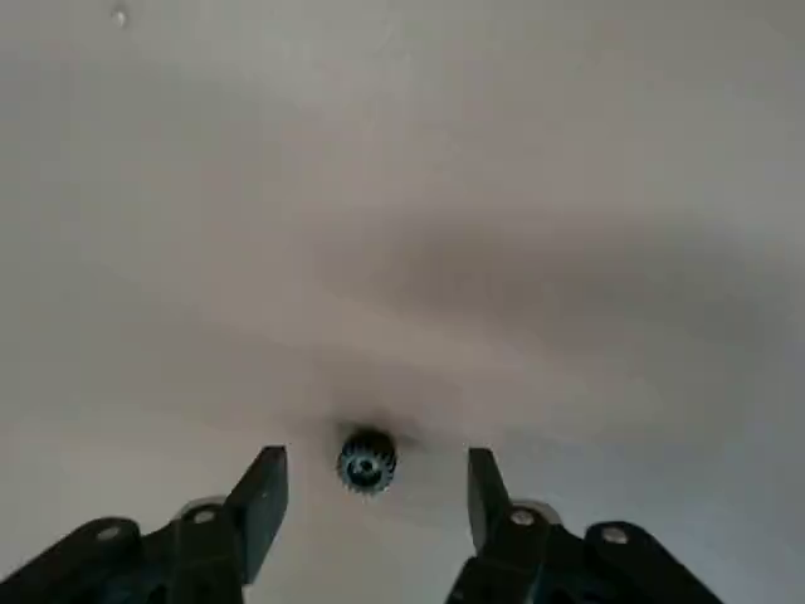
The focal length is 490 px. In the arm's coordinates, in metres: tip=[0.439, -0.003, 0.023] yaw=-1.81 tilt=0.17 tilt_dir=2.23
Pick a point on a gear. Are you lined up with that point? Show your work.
Gear: at (367, 459)
Spot straight below the gripper: (393, 419)
Gap right in the picture ~ -0.009 m
Gap up in the picture ~ -0.011 m
Picture right, in the arm's axes = (cos(yaw), sin(yaw)) = (cos(-1.81), sin(-1.81)) = (-0.237, -0.972)
Picture up, in the arm's axes = (-sin(yaw), cos(yaw)) = (0.972, -0.237)
Move = gap right * picture right + gap up * picture up = -0.009 * (-0.237, -0.972) + (-0.011) * (0.972, -0.237) = (-0.009, 0.011) m
New position = tip + move = (0.439, -0.003) + (-0.009, 0.011) = (0.430, 0.008) m
Distance to move = sqrt((-0.009)**2 + 0.011**2) = 0.014 m
Lined up (within 0.02 m)? 0.014 < 0.02, so yes
